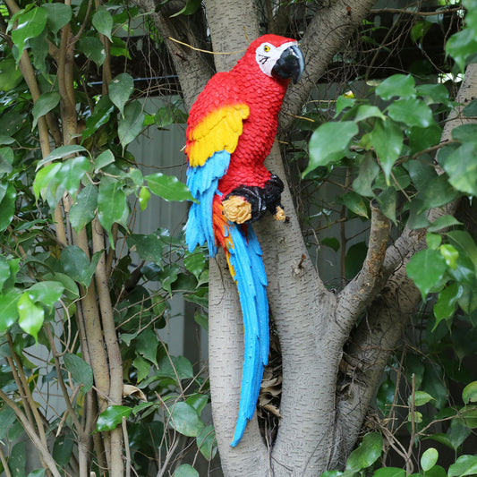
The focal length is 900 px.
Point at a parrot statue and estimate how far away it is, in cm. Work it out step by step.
Location: (239, 185)
Edges: (235, 443), (257, 38)
Apparent size = √((257 − 235)² + (443 − 38)²) = 406 px
Real size ≈ 45.0 cm
Distance = focal length × real size ÷ apparent size = 900 × 45.0 ÷ 406 = 99.8 cm
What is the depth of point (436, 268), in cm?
80.2
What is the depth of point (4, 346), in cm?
112.8
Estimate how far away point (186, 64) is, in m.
1.10
